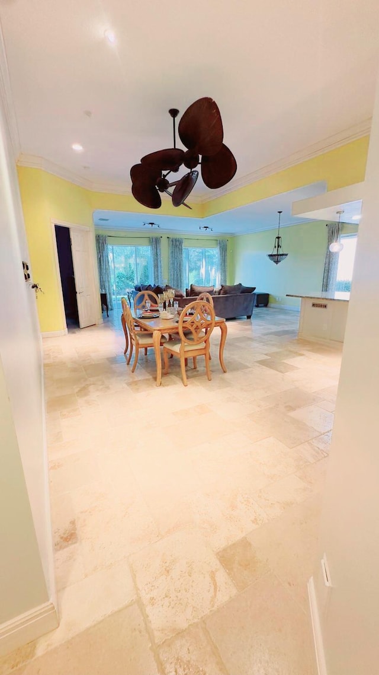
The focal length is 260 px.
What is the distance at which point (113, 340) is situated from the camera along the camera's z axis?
16.5 ft

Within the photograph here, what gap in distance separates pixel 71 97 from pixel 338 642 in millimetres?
4401

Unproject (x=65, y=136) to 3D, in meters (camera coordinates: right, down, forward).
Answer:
(-1.75, -2.84, 3.69)

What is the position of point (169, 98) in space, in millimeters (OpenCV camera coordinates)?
(-220, -2648, 2896)

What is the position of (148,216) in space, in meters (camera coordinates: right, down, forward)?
(-1.07, -3.15, 6.79)

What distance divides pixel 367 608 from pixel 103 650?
0.92m

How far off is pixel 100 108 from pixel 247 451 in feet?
13.1

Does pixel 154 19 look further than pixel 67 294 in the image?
No

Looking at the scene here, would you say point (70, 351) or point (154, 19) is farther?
point (70, 351)

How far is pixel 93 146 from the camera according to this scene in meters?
4.00

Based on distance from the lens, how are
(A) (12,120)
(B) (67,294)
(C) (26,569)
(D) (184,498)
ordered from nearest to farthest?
(C) (26,569) < (D) (184,498) < (A) (12,120) < (B) (67,294)

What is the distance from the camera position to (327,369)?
355 centimetres

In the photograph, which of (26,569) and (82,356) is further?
(82,356)

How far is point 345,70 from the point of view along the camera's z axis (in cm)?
253

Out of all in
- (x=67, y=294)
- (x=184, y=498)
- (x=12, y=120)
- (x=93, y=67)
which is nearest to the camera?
(x=184, y=498)

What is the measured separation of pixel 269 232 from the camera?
9000 mm

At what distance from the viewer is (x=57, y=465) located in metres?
1.82

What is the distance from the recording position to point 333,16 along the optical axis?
198 centimetres

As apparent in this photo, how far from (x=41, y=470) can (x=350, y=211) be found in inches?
204

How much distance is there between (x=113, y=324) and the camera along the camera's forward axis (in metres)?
6.62

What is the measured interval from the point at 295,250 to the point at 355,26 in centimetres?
645

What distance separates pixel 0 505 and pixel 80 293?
18.5 feet

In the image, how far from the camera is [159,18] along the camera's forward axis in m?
1.96
